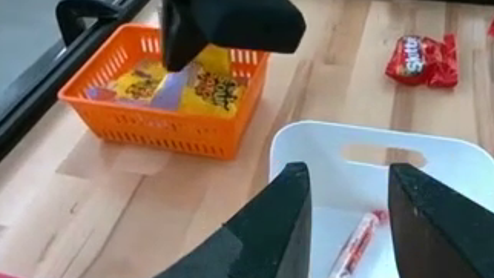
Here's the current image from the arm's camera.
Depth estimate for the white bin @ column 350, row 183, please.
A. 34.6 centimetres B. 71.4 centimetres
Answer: A. 34.6 centimetres
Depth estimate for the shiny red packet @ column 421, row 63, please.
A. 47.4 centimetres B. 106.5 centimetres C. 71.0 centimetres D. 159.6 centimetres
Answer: A. 47.4 centimetres
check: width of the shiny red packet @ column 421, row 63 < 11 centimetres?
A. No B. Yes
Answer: B. Yes
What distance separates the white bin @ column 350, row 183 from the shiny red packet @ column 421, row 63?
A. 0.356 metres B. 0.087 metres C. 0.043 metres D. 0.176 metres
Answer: D. 0.176 metres
